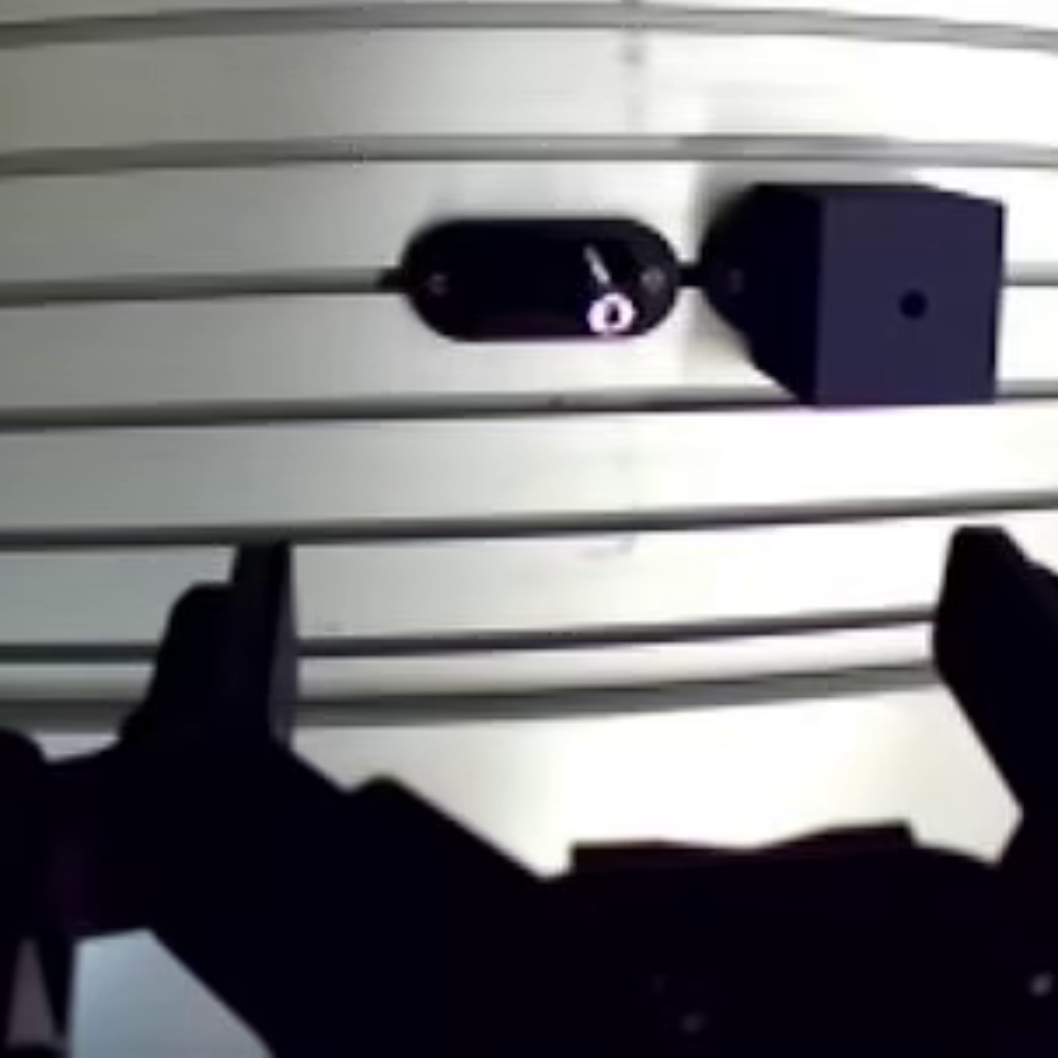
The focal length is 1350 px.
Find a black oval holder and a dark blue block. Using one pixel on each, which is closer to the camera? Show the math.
Black oval holder: at (497, 284), depth: about 49.3 cm
Dark blue block: at (864, 295), depth: about 44.7 cm
Comparison: 44.7 < 49.3
Answer: dark blue block
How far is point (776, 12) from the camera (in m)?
0.494
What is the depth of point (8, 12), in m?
0.479
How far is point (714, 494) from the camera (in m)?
0.537
